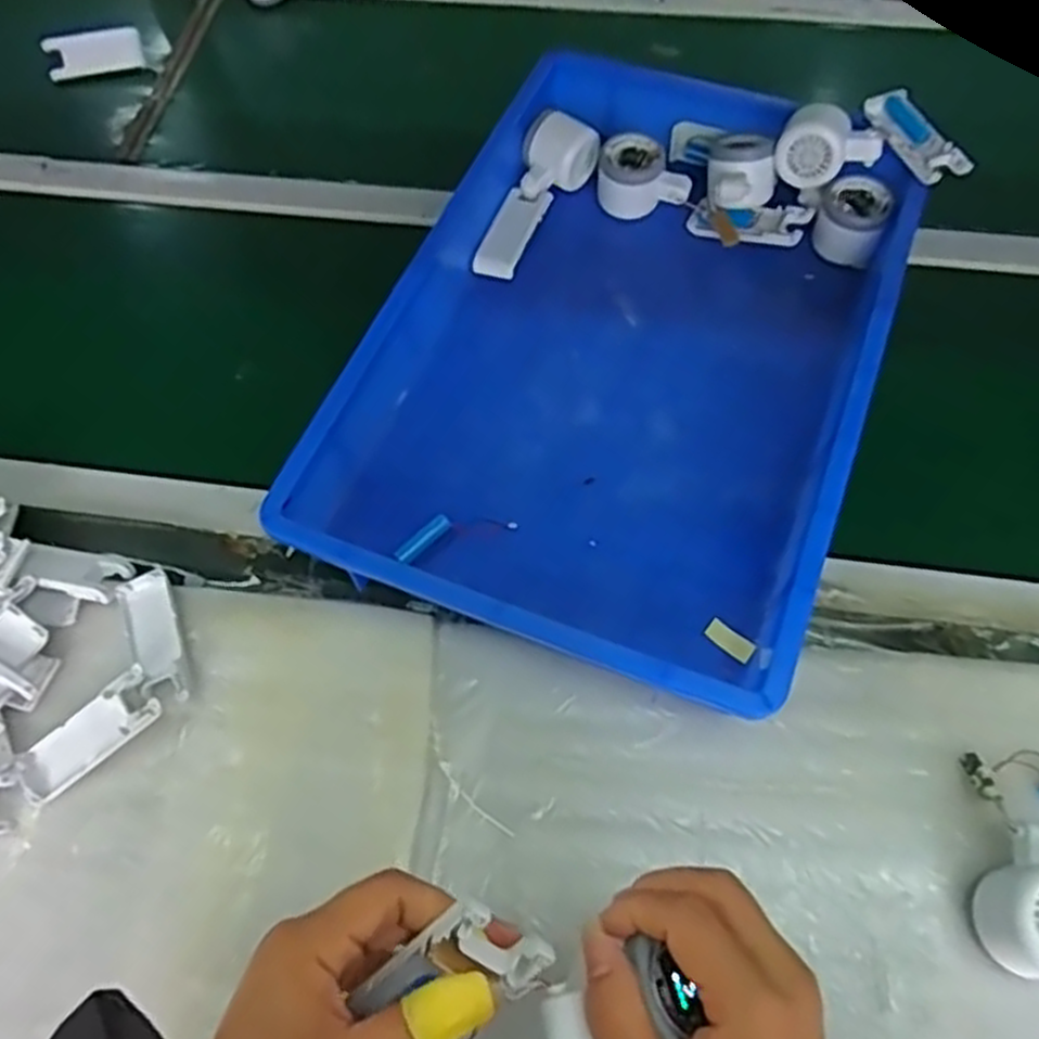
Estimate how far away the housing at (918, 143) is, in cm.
69.9
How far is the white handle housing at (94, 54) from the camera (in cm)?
90.8
